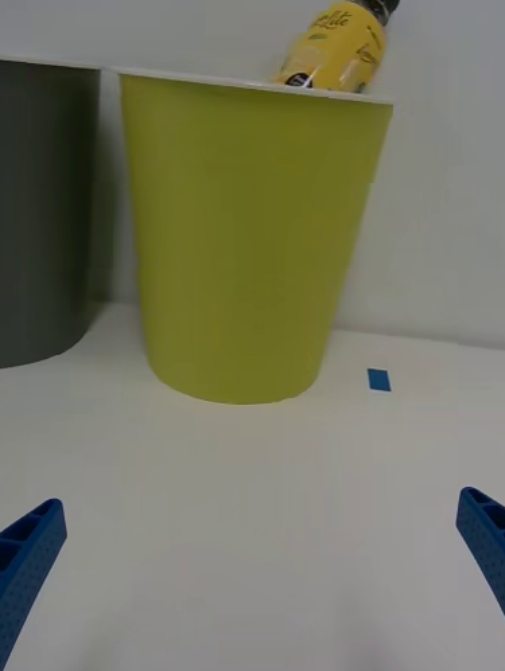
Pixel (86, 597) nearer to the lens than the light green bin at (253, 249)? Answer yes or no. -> Yes
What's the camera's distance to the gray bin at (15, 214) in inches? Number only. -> 15.1
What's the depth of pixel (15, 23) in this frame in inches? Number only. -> 18.0
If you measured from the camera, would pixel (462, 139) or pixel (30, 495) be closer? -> pixel (30, 495)
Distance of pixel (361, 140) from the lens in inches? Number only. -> 13.5
